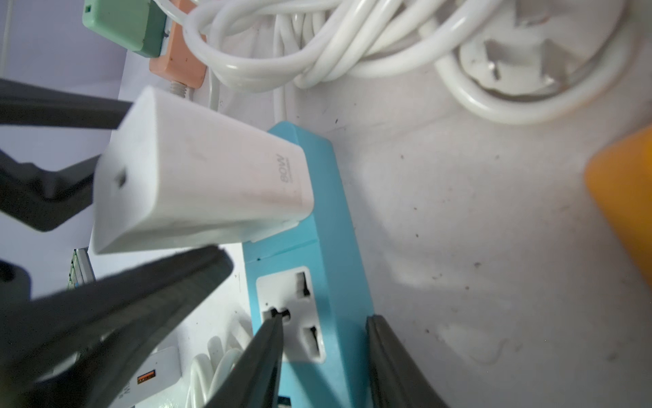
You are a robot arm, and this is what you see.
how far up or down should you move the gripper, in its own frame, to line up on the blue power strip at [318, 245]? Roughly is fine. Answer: You'd move 3 cm up.
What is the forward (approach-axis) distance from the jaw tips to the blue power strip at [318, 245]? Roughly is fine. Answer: About 1 cm, forward only.
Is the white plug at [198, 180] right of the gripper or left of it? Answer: Looks like left.
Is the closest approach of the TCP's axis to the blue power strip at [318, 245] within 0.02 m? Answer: no
